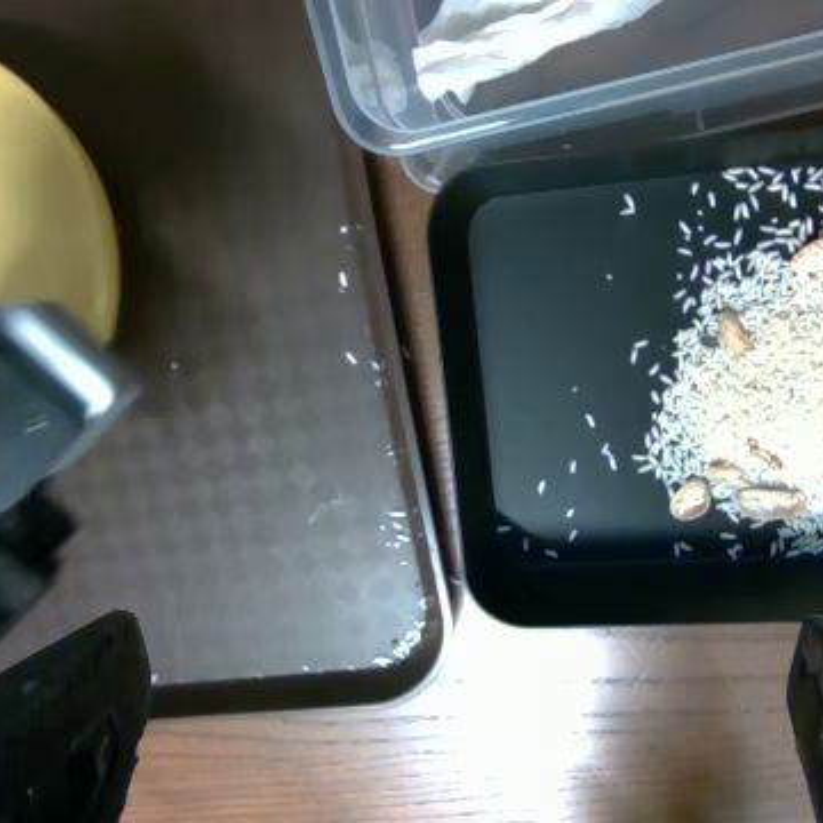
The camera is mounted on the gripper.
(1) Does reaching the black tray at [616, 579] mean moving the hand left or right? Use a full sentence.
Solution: To reach the black tray at [616, 579], the hand has to go right.
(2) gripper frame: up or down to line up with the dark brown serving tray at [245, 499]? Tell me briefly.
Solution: Move down.
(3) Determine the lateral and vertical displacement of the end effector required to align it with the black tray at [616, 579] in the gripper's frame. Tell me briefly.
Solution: You'd move 70 millimetres right and 139 millimetres down.
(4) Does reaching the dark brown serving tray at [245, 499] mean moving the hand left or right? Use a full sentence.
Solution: To reach the dark brown serving tray at [245, 499], the hand has to go left.
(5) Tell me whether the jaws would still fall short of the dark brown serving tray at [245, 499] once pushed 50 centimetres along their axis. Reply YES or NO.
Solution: NO
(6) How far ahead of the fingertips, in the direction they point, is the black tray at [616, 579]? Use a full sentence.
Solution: The gripper's remaining advance to be level with the black tray at [616, 579] is 202 millimetres.
